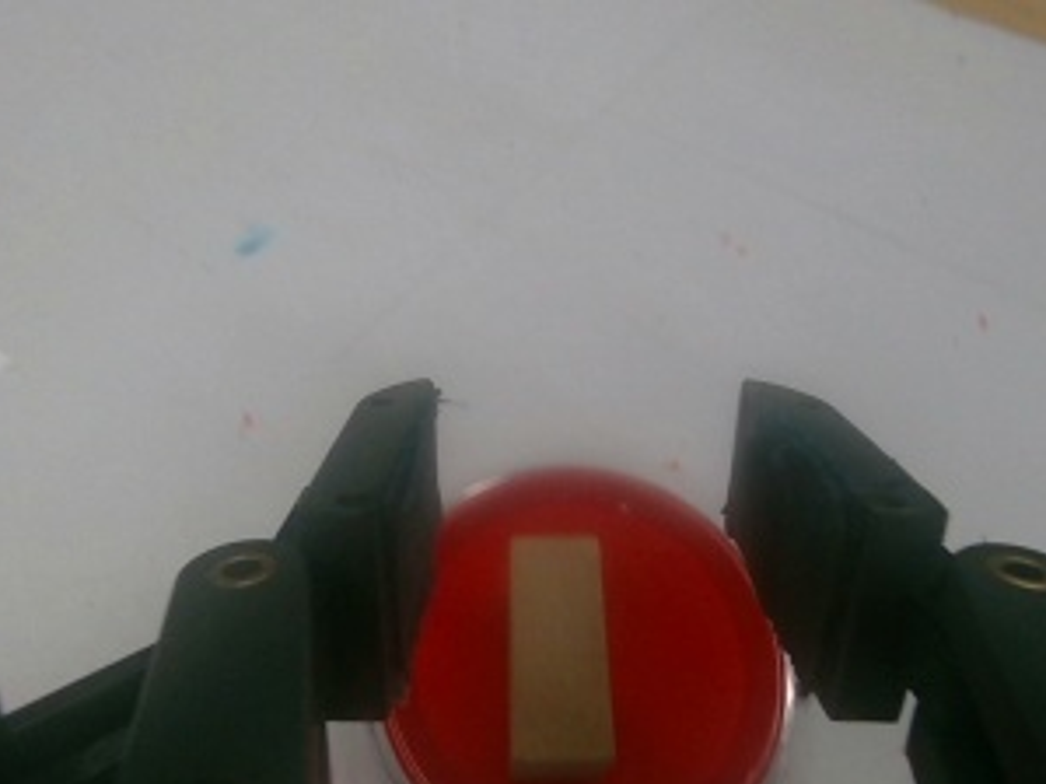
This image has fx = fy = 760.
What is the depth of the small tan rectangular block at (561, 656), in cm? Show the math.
True span ≈ 1.5 cm
Opposite edges: (508, 659), (605, 655)
Span in the image = √((605 − 508)² + (659 − 655)²) = 97 px
Distance from the camera = focal length × true span / span in the image = 760 × 1.5 / 97 = 11.8 cm
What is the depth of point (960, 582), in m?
0.07
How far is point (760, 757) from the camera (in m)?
0.13
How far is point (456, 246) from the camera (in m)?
0.22
